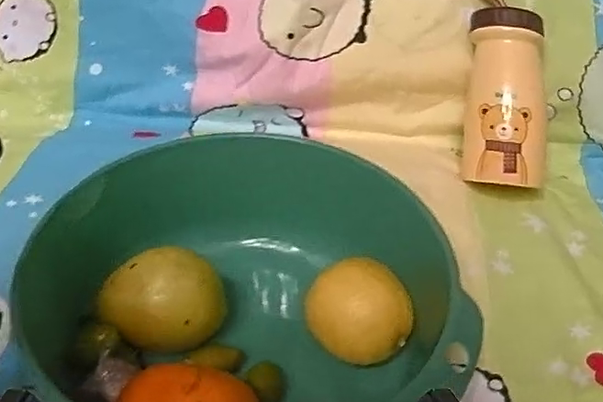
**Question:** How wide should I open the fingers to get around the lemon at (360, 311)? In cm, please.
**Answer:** roughly 5.1 centimetres

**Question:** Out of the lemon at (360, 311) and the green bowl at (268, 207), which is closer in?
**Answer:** the lemon

